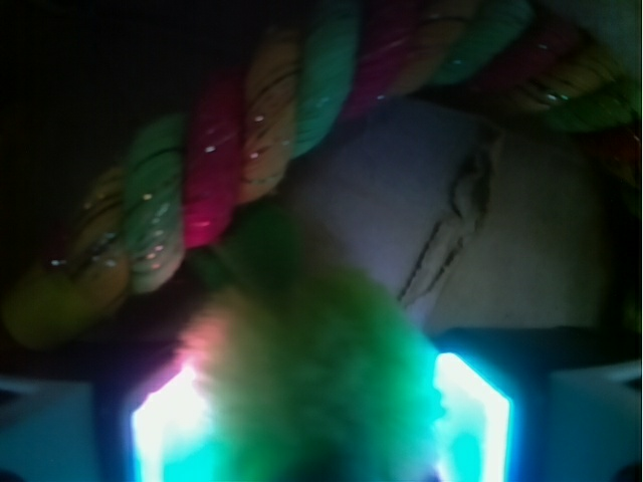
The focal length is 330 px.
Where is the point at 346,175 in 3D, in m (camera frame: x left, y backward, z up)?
(-0.010, -0.080, 0.017)

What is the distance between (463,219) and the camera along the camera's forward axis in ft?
0.273

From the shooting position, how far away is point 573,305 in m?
0.087

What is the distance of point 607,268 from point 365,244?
0.071 metres

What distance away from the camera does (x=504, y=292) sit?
0.086 m

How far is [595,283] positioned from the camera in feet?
0.284

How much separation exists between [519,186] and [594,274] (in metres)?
0.035

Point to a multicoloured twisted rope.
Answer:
(232, 151)

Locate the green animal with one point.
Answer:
(322,373)

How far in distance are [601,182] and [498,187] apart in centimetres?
3.2

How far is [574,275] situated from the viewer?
8.6 cm

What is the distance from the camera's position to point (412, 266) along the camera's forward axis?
83 mm

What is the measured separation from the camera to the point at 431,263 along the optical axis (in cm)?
8.3

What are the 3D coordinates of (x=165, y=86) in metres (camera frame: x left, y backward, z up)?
(0.031, -0.071, 0.035)

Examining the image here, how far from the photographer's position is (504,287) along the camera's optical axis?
0.280 feet

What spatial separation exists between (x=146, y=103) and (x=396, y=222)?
0.210 feet
